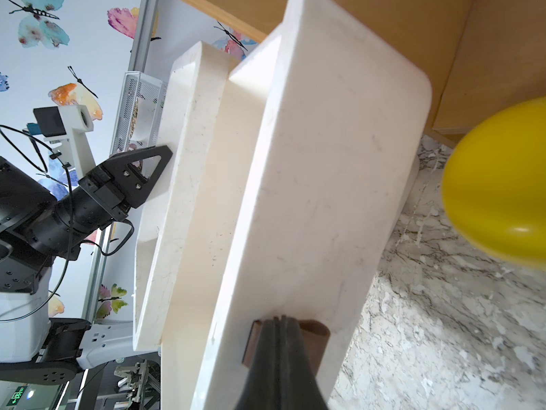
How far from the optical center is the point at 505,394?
0.568 ft

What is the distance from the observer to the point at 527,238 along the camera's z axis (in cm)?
9.8

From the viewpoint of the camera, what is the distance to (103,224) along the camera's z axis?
32.5cm

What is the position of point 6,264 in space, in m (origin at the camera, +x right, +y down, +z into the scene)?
(-0.336, 0.070, 0.288)

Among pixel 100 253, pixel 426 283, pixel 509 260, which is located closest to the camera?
pixel 509 260

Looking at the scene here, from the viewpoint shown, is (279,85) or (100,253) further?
(100,253)

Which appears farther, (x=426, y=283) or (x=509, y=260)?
(x=426, y=283)

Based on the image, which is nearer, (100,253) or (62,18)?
(62,18)

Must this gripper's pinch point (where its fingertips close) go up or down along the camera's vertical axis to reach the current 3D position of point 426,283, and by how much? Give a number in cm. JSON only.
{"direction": "down", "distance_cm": 2.5}

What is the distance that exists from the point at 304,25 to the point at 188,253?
0.586ft

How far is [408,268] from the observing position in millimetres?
256

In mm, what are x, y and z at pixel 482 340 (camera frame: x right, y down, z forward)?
(173, 105, 190)

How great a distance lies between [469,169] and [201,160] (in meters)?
0.169

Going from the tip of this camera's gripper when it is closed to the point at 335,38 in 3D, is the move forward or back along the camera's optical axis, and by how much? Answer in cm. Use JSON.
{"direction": "back", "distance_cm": 1.7}

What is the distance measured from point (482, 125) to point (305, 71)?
0.105 m

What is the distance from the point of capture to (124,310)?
76.1 centimetres

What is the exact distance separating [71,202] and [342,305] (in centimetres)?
34.9

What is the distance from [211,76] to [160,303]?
0.184 m

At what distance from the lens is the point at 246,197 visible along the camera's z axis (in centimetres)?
8.8

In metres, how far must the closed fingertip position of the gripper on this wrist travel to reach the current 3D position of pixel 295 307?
0.013

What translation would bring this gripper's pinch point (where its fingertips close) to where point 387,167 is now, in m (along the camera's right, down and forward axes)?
(0.050, -0.066, 0.006)

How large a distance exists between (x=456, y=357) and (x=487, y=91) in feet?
0.670

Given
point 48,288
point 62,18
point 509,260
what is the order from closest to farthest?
1. point 509,260
2. point 48,288
3. point 62,18

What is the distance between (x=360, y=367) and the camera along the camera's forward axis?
28.6cm

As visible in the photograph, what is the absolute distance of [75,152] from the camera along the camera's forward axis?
0.924 feet

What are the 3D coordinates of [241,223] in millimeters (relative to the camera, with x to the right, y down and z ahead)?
(-12, 7, 88)

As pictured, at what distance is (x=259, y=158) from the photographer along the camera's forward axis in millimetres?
82
